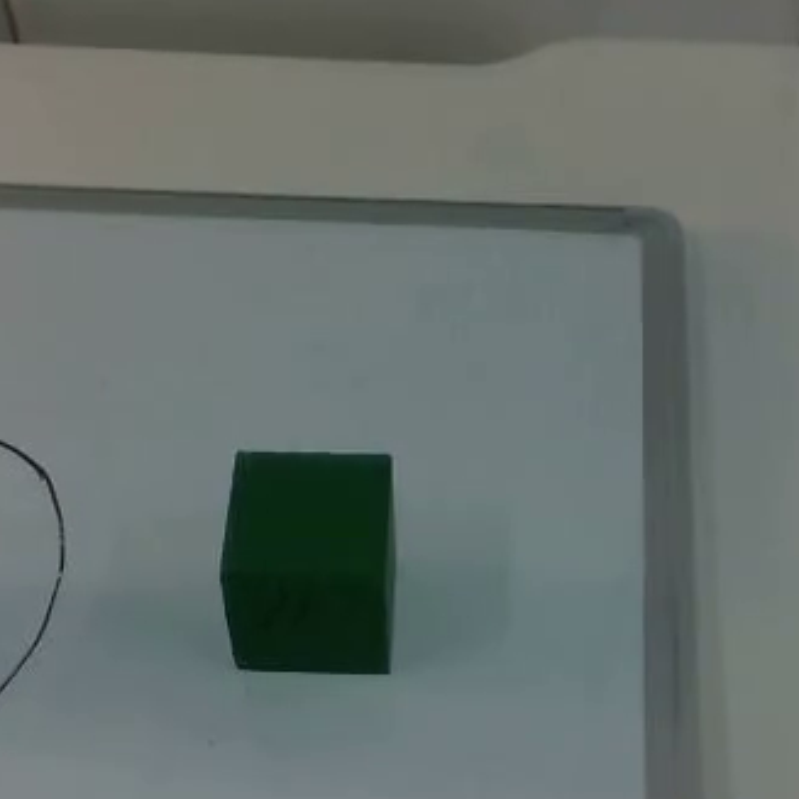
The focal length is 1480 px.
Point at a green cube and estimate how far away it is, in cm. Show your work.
Pixel: (306, 570)
Edge pixels: (304, 669), (311, 452)
Size in the image = √((311 − 304)² + (669 − 452)²) = 217 px
Actual size ≈ 6.8 cm
Distance from the camera = focal length × actual size ÷ size in the image = 1480 × 6.8 ÷ 217 = 46.4 cm
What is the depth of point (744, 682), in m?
0.47
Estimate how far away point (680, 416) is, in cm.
53.8
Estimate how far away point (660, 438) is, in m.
0.53
